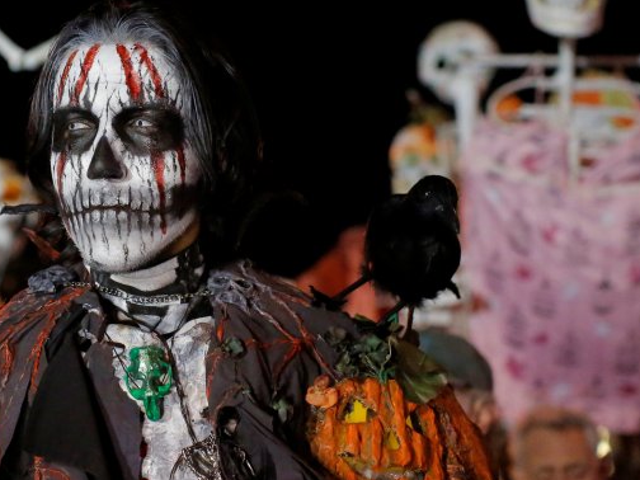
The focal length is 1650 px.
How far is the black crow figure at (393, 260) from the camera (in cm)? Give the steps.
Opposite edges: (408, 190), (408, 328)
Physical size ≈ 25.0 cm
Size in pixels = 328 - 190 = 138 px
Depth = focal length * physical size / size in pixels = 1650 * 25.0 / 138 = 298.9 cm
